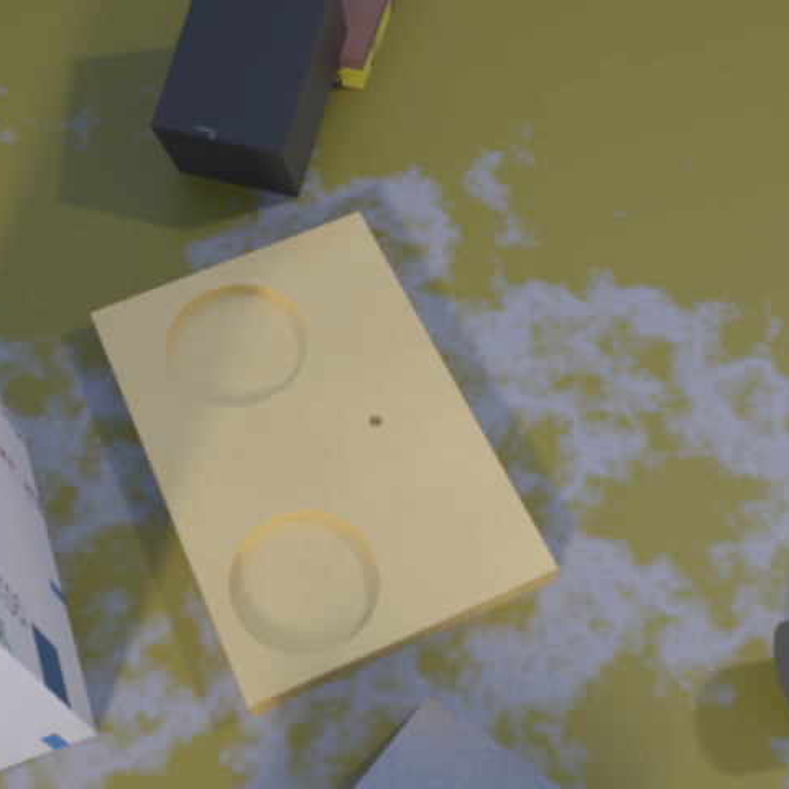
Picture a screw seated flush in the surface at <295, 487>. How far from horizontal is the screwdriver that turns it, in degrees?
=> 90°
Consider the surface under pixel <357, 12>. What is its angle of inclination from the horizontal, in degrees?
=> 0°
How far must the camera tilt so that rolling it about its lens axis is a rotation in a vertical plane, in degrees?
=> 62°
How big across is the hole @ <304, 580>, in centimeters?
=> 4.9 centimeters
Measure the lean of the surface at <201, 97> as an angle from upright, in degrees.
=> 74°
